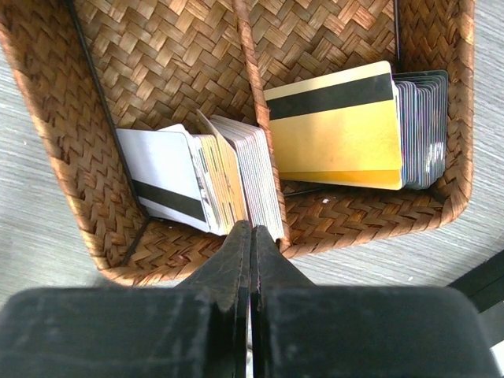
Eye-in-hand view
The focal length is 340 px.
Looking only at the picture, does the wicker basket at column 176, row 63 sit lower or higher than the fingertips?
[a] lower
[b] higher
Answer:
b
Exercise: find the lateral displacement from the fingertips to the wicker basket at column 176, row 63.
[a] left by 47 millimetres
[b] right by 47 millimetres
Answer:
a
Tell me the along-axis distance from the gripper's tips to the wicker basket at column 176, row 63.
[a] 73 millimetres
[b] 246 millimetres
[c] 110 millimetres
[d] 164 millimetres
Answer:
c
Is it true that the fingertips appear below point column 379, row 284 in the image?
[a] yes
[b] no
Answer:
b
